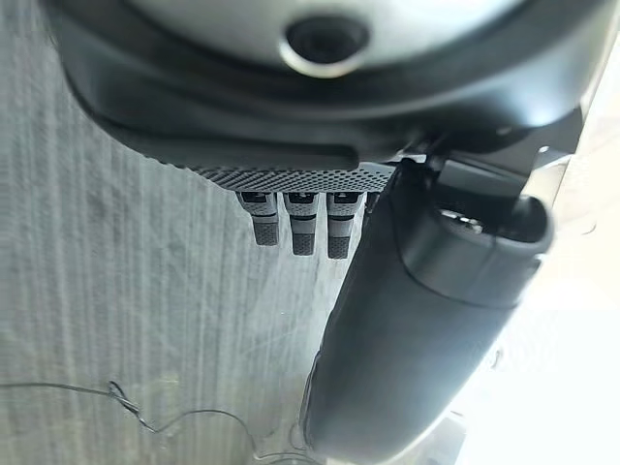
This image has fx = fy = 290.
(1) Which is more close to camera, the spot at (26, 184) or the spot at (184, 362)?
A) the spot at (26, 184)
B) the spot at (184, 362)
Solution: A
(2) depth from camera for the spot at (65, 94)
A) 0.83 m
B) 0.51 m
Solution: B
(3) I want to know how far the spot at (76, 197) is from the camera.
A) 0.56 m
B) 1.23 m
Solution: A
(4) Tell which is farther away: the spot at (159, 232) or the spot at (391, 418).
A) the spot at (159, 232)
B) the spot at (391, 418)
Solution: A
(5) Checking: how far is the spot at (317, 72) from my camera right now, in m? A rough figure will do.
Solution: 0.05 m
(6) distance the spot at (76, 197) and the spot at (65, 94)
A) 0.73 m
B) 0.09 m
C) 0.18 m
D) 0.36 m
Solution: C
